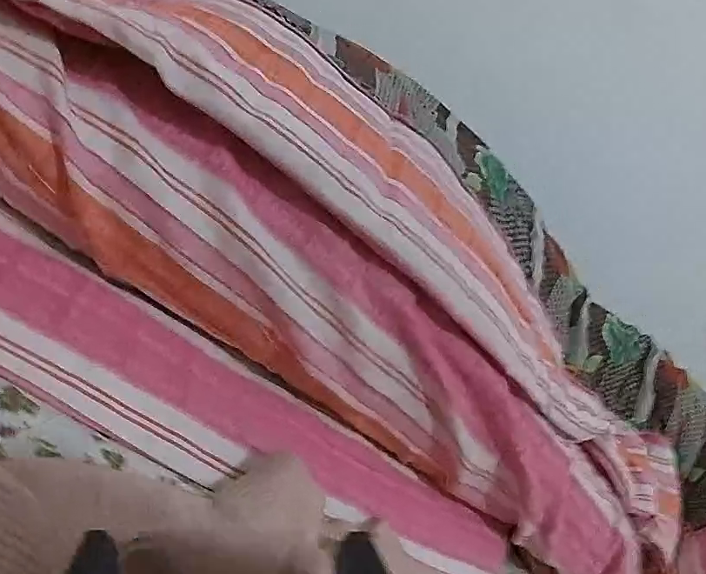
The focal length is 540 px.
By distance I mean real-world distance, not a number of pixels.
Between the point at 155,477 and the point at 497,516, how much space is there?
1.110 feet

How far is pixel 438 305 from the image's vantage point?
1.193ft

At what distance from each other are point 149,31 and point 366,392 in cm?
26.9

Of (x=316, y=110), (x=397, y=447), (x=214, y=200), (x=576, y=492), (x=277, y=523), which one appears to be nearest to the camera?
(x=277, y=523)

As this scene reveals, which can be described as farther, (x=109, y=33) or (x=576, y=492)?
(x=576, y=492)

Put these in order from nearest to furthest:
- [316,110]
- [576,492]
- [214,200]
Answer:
[214,200]
[316,110]
[576,492]

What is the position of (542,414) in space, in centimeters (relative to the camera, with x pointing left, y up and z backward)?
(-16.6, -9.9, -43.3)

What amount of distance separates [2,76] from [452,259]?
30.3cm

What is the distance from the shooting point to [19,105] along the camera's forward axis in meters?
0.242

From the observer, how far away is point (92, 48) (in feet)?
0.868

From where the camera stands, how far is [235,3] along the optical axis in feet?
1.126

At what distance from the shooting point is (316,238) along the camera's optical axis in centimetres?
32.6

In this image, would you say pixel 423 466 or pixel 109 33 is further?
pixel 423 466

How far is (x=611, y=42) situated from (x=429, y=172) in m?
0.471

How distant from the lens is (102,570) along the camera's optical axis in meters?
0.084

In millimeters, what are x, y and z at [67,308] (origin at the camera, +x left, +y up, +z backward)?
(154, -7, -263)

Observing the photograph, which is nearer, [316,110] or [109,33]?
[109,33]

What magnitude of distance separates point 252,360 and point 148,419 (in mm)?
112

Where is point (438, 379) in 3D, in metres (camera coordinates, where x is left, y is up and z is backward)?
(-0.061, -0.063, -0.372)

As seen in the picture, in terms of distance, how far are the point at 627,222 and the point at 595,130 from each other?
131 millimetres

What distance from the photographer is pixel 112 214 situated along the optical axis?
277 mm

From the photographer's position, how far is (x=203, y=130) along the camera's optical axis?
0.958 feet

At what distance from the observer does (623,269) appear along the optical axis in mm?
687
